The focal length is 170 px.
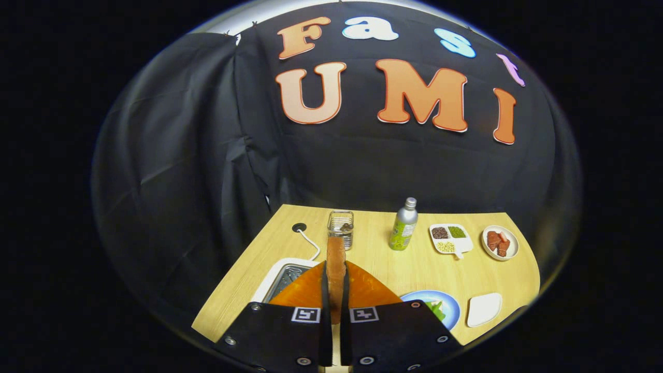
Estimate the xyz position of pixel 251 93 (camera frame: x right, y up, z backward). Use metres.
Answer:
(-0.416, 0.570, -0.623)

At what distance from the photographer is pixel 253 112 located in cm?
67.5

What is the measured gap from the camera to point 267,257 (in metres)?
0.463

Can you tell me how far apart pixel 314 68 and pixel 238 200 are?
79.8cm

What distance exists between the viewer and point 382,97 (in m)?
0.513

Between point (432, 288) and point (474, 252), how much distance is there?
24.1 cm

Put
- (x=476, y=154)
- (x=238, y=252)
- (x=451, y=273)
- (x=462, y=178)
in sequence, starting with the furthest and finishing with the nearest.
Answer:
(x=238, y=252)
(x=462, y=178)
(x=476, y=154)
(x=451, y=273)

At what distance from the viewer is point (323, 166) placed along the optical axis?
76.9 cm

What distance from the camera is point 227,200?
2.336 ft

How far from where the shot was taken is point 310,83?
55.1 cm

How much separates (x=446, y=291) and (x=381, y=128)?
664 millimetres

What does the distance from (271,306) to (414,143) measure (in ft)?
2.248

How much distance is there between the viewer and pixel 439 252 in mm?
445

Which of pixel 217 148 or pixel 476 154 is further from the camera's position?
pixel 217 148

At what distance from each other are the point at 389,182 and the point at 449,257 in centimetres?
43.3

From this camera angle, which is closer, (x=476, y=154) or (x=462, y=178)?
(x=476, y=154)

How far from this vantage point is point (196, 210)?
0.560 metres

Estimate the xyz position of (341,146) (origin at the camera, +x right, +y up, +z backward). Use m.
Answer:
(0.024, 0.227, -0.687)

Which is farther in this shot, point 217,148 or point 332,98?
point 217,148

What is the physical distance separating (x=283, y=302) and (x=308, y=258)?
0.420 metres

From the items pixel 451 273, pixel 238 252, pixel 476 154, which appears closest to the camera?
pixel 451 273

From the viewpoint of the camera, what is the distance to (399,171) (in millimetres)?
668

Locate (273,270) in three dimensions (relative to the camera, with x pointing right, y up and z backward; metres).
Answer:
(-0.111, -0.156, -0.258)
